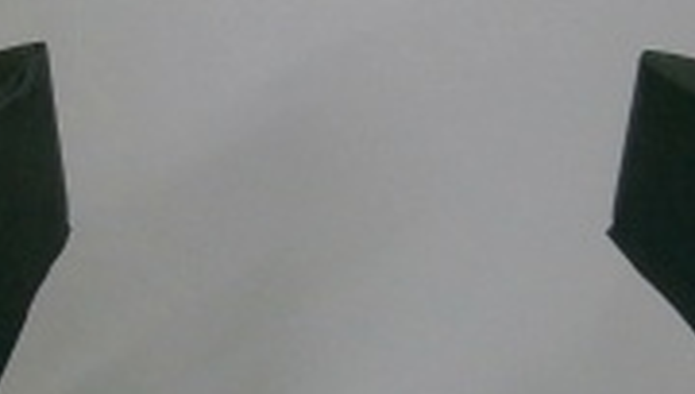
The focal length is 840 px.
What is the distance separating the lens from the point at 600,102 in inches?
8.66

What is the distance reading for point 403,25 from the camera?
21.0 cm

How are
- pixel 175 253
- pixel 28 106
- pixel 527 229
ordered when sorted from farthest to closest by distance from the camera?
pixel 527 229
pixel 175 253
pixel 28 106

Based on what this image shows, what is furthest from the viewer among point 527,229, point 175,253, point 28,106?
point 527,229

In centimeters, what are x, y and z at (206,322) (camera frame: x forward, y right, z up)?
(16.2, -2.7, -2.4)

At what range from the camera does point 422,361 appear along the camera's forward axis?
0.174 metres

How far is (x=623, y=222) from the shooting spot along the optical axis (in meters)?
0.118

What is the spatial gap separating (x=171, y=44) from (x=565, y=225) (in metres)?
0.100

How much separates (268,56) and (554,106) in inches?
2.92

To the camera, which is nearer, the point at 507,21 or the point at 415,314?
the point at 415,314

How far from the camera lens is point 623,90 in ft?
0.736

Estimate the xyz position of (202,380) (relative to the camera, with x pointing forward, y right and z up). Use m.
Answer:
(0.158, -0.027, -0.034)

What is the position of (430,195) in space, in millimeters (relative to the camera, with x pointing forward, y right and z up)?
(192, 18, 1)

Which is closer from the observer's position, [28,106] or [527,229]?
[28,106]

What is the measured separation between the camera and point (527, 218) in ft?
0.647

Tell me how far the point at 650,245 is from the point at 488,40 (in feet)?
0.385

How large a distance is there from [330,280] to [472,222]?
1.49 inches

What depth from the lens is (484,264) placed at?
0.617 feet

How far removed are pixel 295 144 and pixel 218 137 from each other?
1.7 centimetres

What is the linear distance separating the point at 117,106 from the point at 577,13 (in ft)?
0.422

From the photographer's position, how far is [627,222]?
117mm

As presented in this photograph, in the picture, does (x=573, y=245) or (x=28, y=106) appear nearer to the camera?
(x=28, y=106)

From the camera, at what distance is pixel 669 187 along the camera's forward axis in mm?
103
